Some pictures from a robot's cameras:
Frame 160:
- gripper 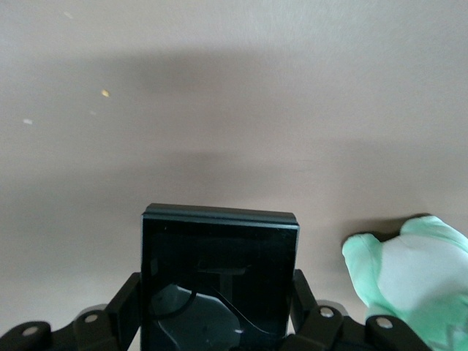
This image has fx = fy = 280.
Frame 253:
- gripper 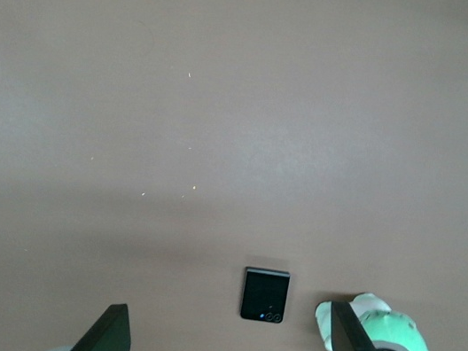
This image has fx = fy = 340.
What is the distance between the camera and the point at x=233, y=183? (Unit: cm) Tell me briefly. About 55.3 cm.
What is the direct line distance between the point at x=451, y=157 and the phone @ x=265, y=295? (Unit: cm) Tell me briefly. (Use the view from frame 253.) Just about 38.5 cm.
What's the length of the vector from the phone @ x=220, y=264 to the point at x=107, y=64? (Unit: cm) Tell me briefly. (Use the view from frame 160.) That's roughly 20.2 cm.
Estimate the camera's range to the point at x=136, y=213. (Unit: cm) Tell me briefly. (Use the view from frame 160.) Its depth is about 30.5 cm.
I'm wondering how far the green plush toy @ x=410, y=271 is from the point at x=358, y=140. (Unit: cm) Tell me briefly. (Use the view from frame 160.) ~11.9 cm
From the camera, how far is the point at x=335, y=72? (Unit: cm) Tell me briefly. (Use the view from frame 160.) Roughly 23.6 cm.
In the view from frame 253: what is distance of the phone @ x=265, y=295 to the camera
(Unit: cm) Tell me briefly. That's 54.9 cm.
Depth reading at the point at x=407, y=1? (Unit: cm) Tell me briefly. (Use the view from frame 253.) 54.6 cm or so.
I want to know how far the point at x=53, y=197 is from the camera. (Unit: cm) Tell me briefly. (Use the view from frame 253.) The camera is 55.5 cm from the point at x=53, y=197.
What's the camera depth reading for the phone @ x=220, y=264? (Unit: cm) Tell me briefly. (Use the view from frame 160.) Around 13.2 cm.
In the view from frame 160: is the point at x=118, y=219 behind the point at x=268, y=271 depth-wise yes
